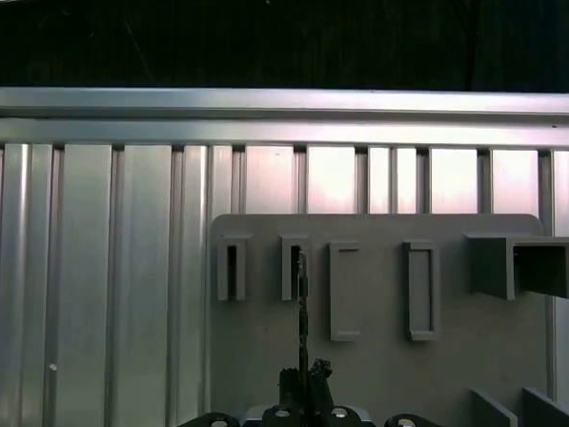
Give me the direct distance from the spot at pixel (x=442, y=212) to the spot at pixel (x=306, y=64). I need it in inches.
35.4in
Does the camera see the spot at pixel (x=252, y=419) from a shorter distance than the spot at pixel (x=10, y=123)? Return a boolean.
true
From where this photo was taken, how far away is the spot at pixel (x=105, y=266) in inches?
9.3in
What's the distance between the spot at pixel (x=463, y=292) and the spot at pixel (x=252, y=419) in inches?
6.8in
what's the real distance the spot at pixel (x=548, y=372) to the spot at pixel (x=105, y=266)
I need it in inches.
11.3in
